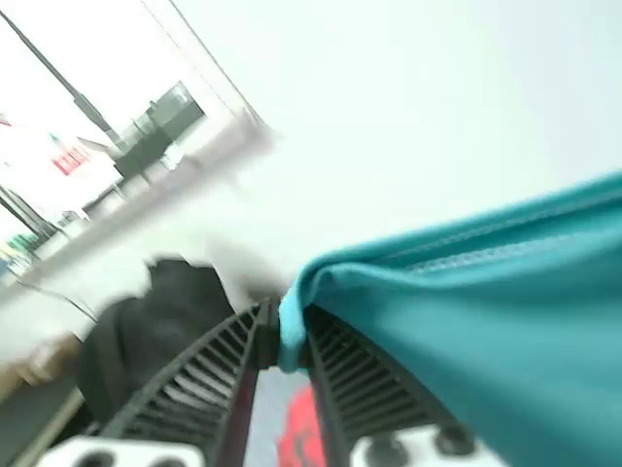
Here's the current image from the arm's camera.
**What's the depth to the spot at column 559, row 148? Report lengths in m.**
around 0.469 metres

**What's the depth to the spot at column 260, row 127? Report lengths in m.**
around 0.555 metres

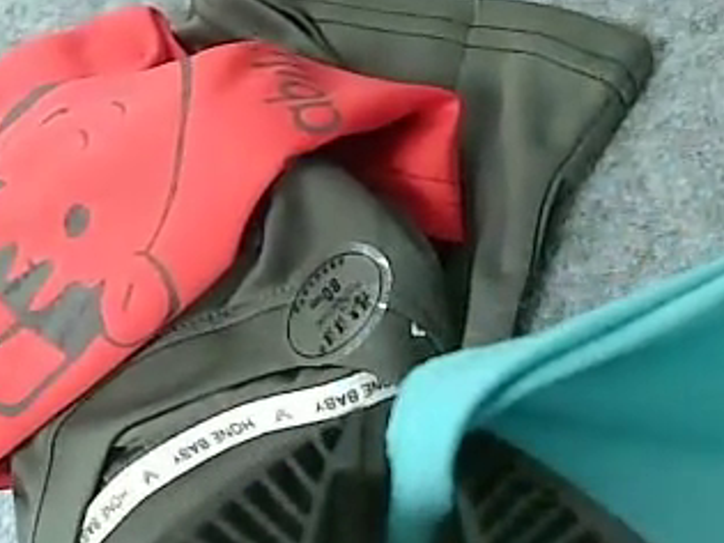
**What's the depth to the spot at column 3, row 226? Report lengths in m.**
around 0.311 metres

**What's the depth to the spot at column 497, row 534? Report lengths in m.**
around 0.108 metres

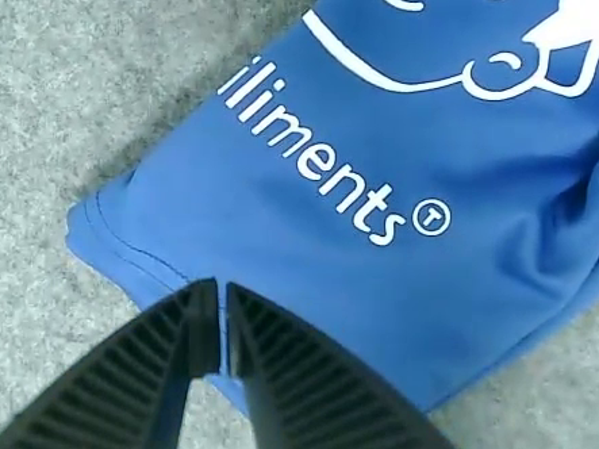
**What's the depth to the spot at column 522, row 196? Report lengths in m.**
around 0.211 metres

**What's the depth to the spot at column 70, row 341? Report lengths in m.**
around 0.237 metres

